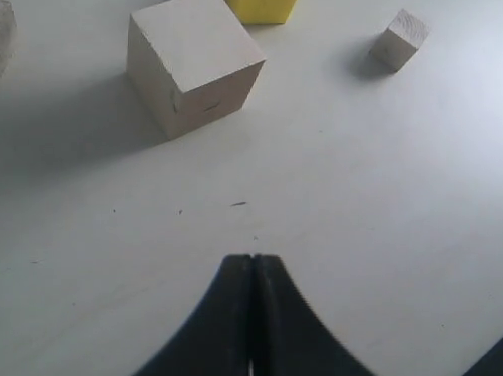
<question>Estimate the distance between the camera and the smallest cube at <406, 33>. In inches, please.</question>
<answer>19.9 inches</answer>
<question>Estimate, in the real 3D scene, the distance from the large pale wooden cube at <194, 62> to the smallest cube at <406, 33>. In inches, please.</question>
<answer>9.6 inches</answer>
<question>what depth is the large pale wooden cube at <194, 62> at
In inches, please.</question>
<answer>14.8 inches</answer>
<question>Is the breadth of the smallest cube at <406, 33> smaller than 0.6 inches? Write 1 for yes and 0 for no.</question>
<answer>0</answer>
